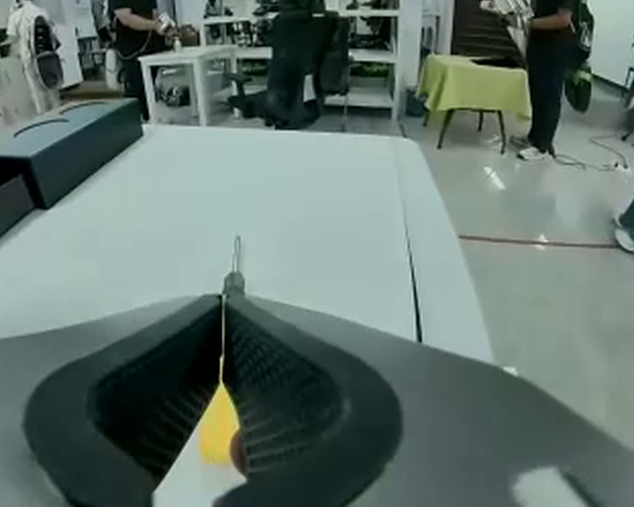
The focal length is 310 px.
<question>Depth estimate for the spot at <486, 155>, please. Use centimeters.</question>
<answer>~231.3 cm</answer>
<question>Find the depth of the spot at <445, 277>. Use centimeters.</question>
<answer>~25.8 cm</answer>
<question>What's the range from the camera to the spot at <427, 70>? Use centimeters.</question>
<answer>~237.0 cm</answer>
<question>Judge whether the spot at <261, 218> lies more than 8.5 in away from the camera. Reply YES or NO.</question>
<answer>YES</answer>
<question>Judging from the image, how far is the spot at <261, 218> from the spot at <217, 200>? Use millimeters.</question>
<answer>~59 mm</answer>
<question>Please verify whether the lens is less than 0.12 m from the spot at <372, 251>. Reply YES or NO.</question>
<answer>NO</answer>
